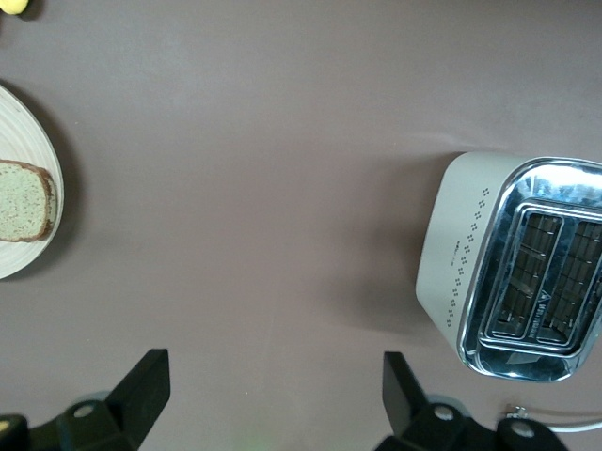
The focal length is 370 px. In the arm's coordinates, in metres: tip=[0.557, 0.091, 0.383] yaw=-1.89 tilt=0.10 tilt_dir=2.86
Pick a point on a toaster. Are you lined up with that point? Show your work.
Toaster: pixel (512, 272)
Spot straight below the gripper: (292, 211)
Offset right in the image ≈ 0.253 m
Offset up in the image ≈ -0.050 m
Image right, in the arm's axes = (cos(yaw), sin(yaw)) = (cos(-1.89), sin(-1.89)) = (-0.314, -0.949)
Image up, in the arm's axes = (-sin(yaw), cos(yaw)) = (0.949, -0.314)
Move = offset right × image right + offset up × image up = 0.253 × (-0.314, -0.949) + (-0.050) × (0.949, -0.314) = (-0.127, -0.224) m
Goal = tip + move = (0.557, 0.091) + (-0.127, -0.224) = (0.430, -0.133) m
Length of the move = √((-0.127)² + (-0.224)²) = 0.257 m
Lined up (within 0.02 m)? 0.257 ≥ 0.02, so no
